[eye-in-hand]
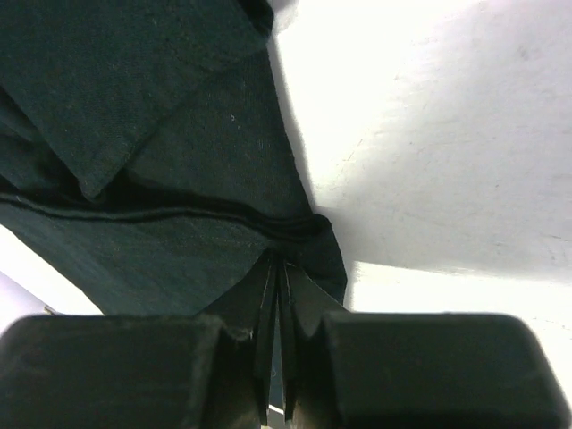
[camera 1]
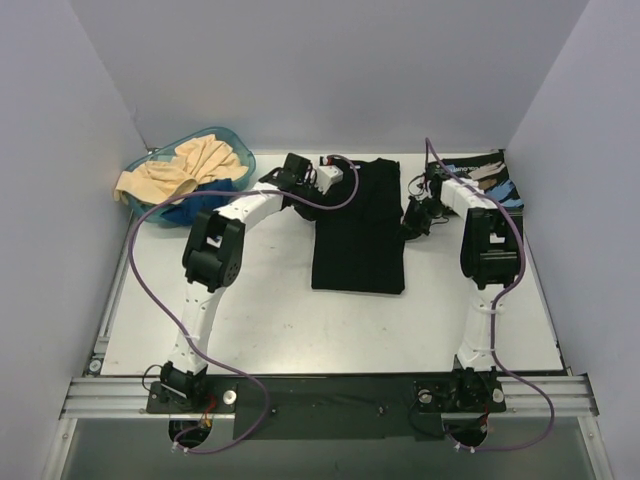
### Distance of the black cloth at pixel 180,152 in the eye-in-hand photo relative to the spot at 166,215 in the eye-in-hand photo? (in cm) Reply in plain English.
distance from the spot at 166,215 in the eye-in-hand photo to the black cloth at pixel 180,152 in the eye-in-hand photo is roughly 3.7cm

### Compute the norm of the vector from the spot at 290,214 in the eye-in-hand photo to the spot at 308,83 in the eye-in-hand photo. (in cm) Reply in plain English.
Measured point to point, the spot at 290,214 in the eye-in-hand photo and the spot at 308,83 in the eye-in-hand photo are 5.0cm apart.

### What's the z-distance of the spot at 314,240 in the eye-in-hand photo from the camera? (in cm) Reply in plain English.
The spot at 314,240 in the eye-in-hand photo has a depth from the camera of 12.7cm.

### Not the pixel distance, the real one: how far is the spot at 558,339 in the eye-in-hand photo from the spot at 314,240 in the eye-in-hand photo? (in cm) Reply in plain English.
Between the spot at 558,339 in the eye-in-hand photo and the spot at 314,240 in the eye-in-hand photo, the distance is 9.0cm.

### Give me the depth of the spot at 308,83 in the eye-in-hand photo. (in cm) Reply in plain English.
The depth of the spot at 308,83 in the eye-in-hand photo is 9.0cm.

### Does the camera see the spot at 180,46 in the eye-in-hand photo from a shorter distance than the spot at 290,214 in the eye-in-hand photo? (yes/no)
Yes.

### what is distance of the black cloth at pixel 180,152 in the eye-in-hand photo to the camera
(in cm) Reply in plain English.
The black cloth at pixel 180,152 in the eye-in-hand photo lies at roughly 12.6cm from the camera.

